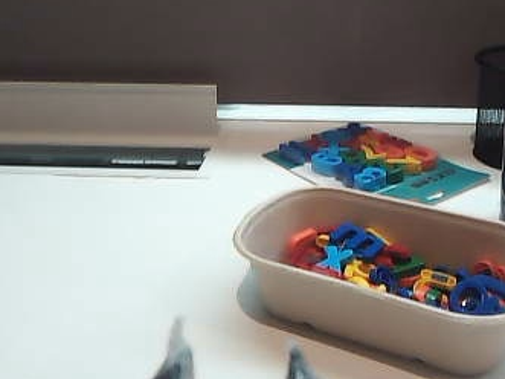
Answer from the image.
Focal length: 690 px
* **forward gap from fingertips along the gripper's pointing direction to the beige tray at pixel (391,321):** 7.7 in
